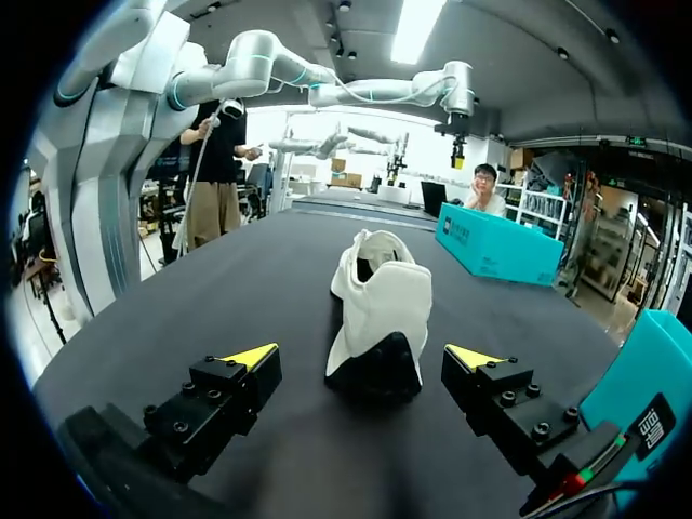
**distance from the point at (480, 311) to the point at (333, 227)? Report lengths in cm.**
55.0 cm

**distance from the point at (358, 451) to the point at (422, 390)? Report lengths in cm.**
8.9 cm

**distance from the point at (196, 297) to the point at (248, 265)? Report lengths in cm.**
13.7 cm

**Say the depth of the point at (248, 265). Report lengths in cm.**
39.0 cm

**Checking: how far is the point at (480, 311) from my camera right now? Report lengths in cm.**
34.5 cm

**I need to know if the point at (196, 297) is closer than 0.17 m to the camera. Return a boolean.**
false

